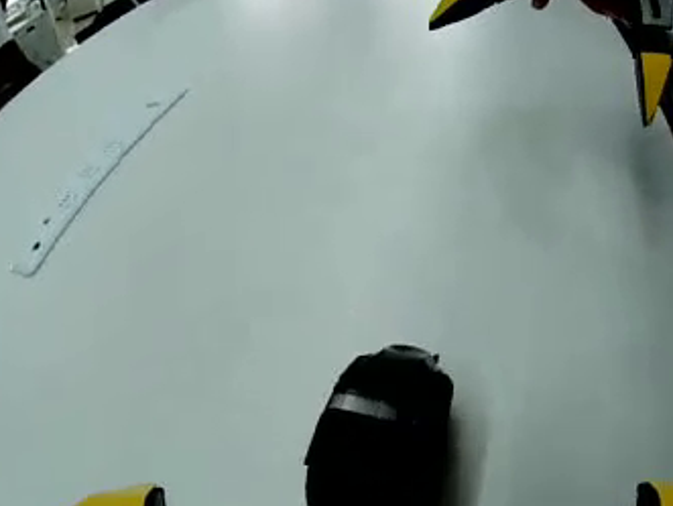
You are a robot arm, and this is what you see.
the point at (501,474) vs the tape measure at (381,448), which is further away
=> Probably the point at (501,474).
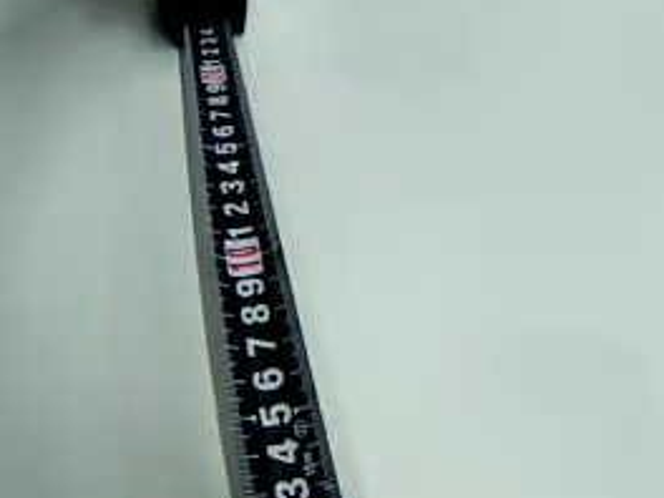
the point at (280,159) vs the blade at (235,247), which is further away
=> Probably the point at (280,159).
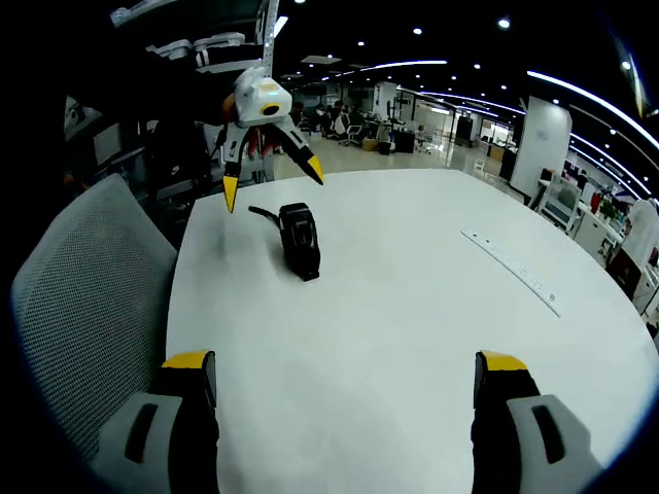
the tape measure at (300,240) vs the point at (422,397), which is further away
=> Probably the tape measure at (300,240).
